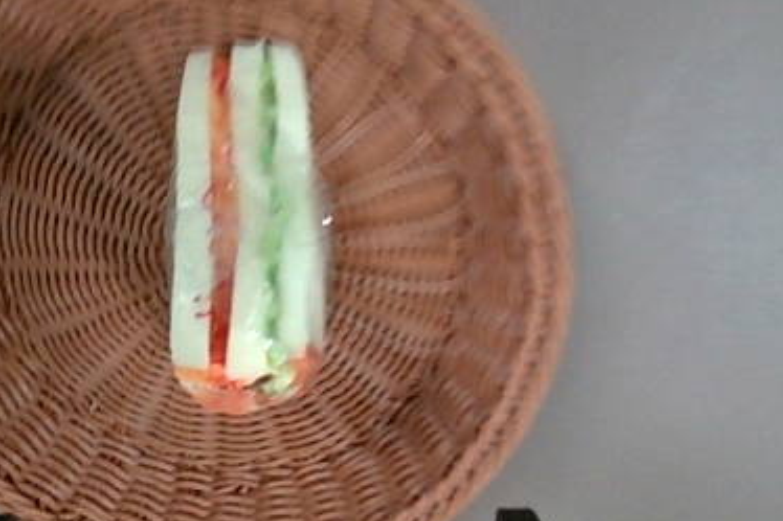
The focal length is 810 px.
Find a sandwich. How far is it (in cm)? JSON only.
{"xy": [243, 224], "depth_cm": 29.2}
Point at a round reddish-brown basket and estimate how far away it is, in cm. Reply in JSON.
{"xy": [3, 164], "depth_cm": 35.5}
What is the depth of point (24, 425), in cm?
36.7
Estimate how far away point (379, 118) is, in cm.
35.1
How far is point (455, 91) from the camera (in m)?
0.325
